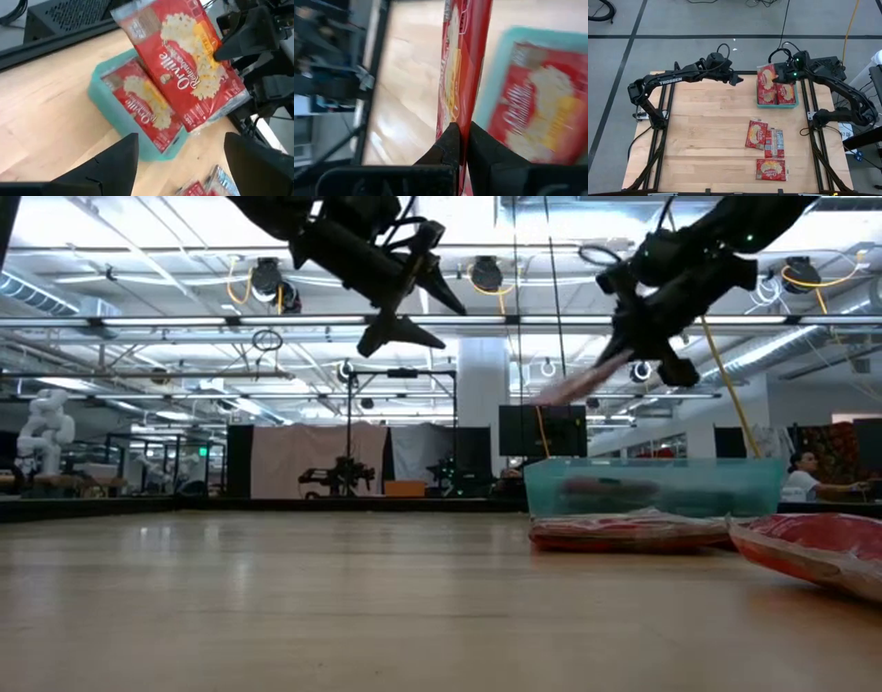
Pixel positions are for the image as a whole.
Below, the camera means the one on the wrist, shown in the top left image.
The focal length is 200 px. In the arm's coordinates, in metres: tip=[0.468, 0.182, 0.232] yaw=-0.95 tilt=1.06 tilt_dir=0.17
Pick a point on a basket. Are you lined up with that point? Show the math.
Basket: pixel (105, 96)
Spot straight below the gripper: (69, 192)
Error right in the picture ≈ 0.006 m
Error up in the picture ≈ 0.131 m
Picture right, in the arm's axes = (cos(yaw), sin(yaw)) = (cos(-0.95), sin(-0.95)) = (0.582, -0.813)
Picture up, in the arm's axes = (-sin(yaw), cos(yaw)) = (0.813, 0.582)
Move = error right × picture right + error up × picture up = 0.006 × (0.582, -0.813) + 0.131 × (0.813, 0.582) = (0.110, 0.071) m
New position = tip + move = (0.468, 0.182) + (0.110, 0.071) = (0.578, 0.253) m
Length of the move = √(0.110² + 0.071²) = 0.131 m
Lined up (within 0.02 m)? 0.131 ≥ 0.02, so no
